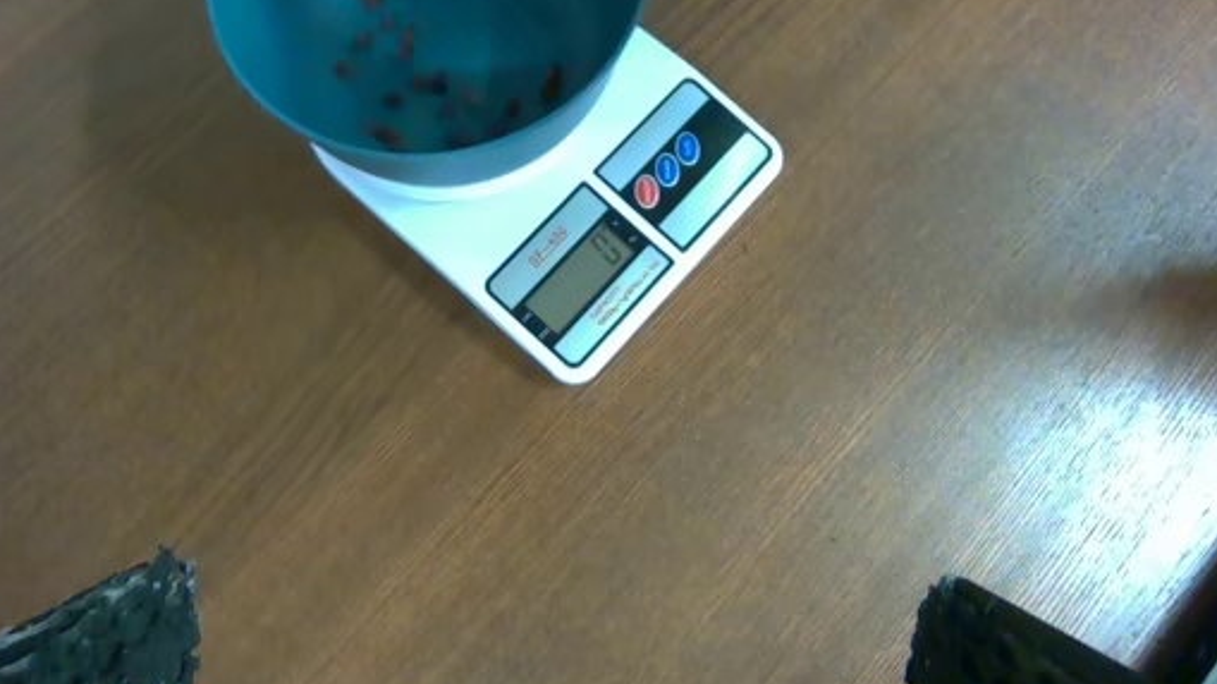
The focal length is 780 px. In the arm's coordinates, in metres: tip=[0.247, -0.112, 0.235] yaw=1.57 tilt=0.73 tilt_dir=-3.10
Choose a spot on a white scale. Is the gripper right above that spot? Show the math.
White scale: pixel (570, 240)
Where the gripper would land: (589, 574)
Offset right in the image ≈ -0.008 m
Offset up in the image ≈ 0.145 m
Image right, in the arm's axes = (cos(yaw), sin(yaw)) = (cos(1.57), sin(1.57)) = (0.001, 1.000)
Image up, in the arm's axes = (-sin(yaw), cos(yaw)) = (-1.000, 0.001)
Move = offset right × image right + offset up × image up = -0.008 × (0.001, 1.000) + 0.145 × (-1.000, 0.001) = (-0.145, -0.008) m
New position = tip + move = (0.247, -0.112) + (-0.145, -0.008) = (0.102, -0.120) m
Distance to move = √((-0.145)² + (-0.008)²) = 0.145 m
Lined up (within 0.02 m)? 0.145 ≥ 0.02, so no
